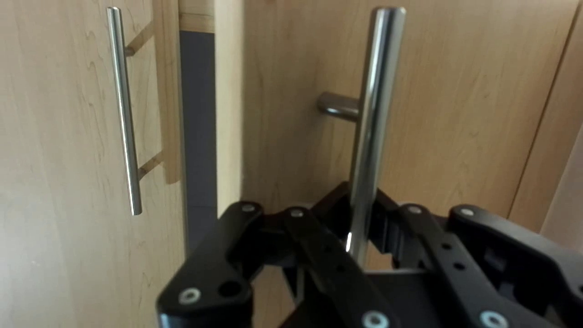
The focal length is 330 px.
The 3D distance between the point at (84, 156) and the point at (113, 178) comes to 38 mm.
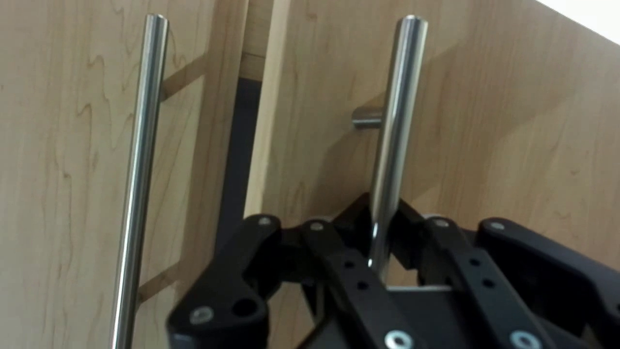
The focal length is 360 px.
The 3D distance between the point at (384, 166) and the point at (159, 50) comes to 137 mm.
